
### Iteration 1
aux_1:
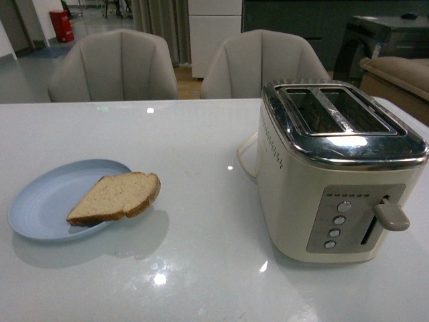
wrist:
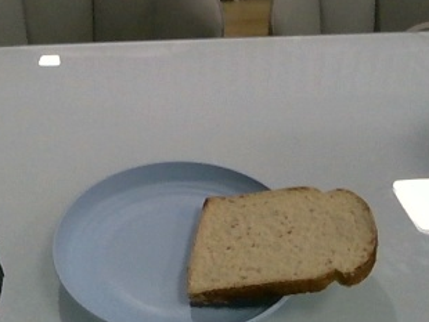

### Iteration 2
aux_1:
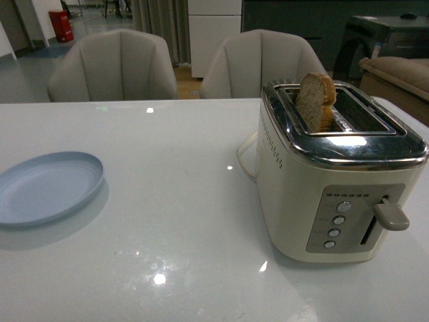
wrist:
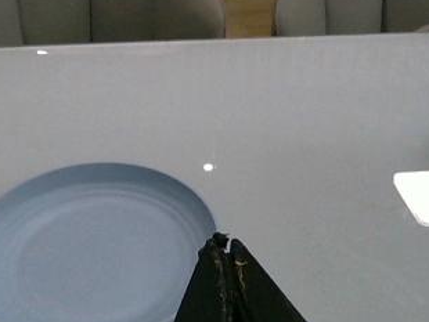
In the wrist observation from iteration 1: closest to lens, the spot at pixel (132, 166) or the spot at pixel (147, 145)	The spot at pixel (132, 166).
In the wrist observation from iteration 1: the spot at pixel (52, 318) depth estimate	40 cm.
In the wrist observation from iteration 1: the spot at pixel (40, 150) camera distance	59 cm.
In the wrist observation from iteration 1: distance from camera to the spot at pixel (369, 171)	57 cm.
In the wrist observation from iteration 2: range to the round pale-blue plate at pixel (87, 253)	45 cm.
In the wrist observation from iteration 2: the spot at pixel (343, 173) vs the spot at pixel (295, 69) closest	The spot at pixel (343, 173).
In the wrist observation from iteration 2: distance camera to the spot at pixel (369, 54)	80 cm.
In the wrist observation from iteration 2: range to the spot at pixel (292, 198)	52 cm.
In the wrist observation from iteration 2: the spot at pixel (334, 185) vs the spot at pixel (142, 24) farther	The spot at pixel (142, 24).
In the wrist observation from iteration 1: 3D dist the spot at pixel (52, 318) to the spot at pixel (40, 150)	24 cm.
